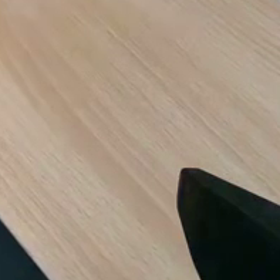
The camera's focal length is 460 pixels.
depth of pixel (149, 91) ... 258 mm
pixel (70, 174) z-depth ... 241 mm
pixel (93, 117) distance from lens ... 251 mm
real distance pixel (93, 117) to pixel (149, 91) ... 34 mm
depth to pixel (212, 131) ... 255 mm
